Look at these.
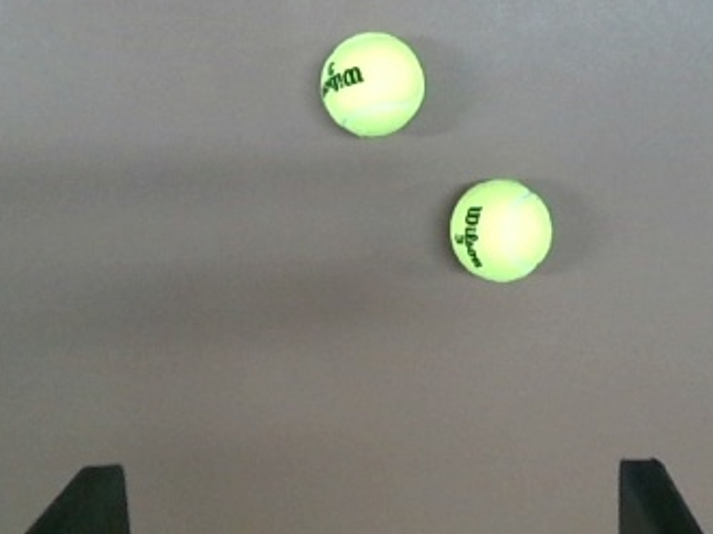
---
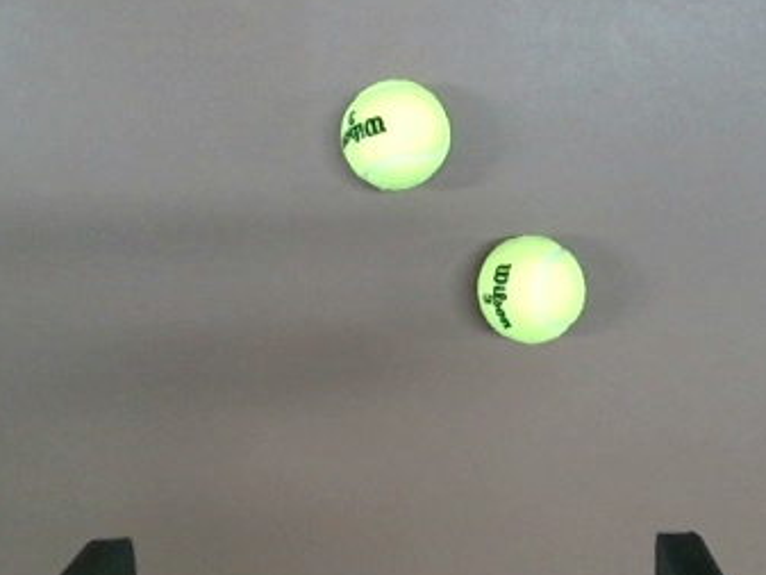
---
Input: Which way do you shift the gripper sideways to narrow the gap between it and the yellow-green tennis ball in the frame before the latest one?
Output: Right.
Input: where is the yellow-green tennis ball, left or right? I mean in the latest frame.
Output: Right.
